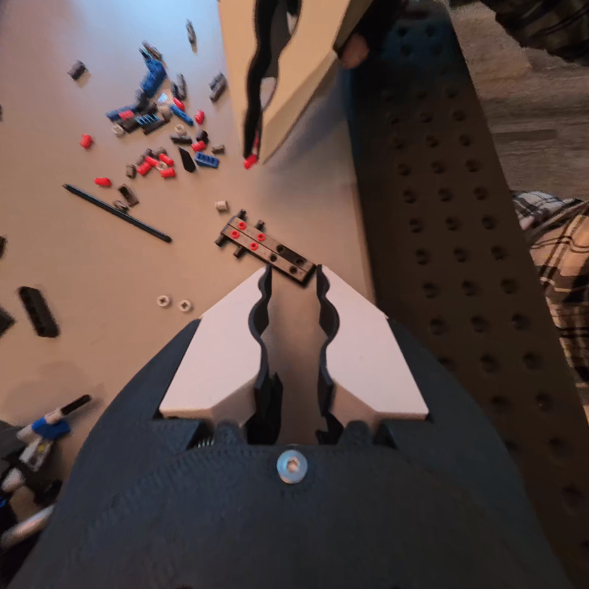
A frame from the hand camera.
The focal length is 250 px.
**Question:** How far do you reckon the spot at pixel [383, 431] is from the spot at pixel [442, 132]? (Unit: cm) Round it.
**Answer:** 21

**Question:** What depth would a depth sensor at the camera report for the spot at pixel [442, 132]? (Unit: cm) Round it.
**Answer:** 18

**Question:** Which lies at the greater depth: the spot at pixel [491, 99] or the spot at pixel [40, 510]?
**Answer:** spot at pixel [491, 99]

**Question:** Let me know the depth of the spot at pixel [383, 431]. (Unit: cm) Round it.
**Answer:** 6

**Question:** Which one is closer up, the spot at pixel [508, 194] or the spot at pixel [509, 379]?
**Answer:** spot at pixel [509, 379]

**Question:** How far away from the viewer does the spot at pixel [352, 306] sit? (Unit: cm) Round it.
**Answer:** 10

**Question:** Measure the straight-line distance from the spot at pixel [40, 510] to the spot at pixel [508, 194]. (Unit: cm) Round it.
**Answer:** 32

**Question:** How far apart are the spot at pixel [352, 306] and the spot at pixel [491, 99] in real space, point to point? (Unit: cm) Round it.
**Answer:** 161

